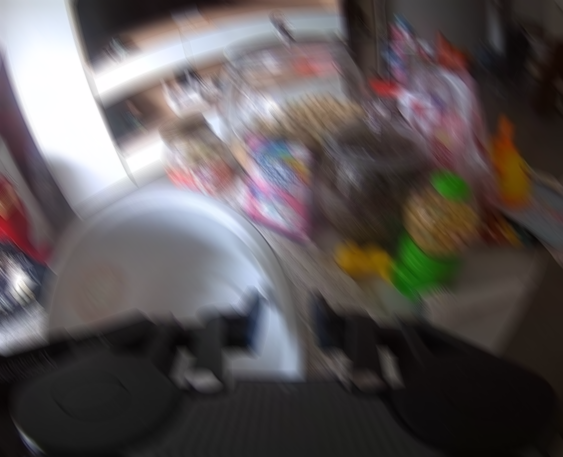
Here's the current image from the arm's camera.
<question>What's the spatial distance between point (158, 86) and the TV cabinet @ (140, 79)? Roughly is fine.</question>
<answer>34cm</answer>
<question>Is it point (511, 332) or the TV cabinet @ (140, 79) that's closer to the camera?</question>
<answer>point (511, 332)</answer>
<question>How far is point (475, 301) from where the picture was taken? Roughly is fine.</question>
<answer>26cm</answer>
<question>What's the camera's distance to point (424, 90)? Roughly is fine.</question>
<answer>32cm</answer>
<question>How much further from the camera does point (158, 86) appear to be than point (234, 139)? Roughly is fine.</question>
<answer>112cm</answer>
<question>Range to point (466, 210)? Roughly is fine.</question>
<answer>23cm</answer>
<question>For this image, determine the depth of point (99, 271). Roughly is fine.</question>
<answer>13cm</answer>
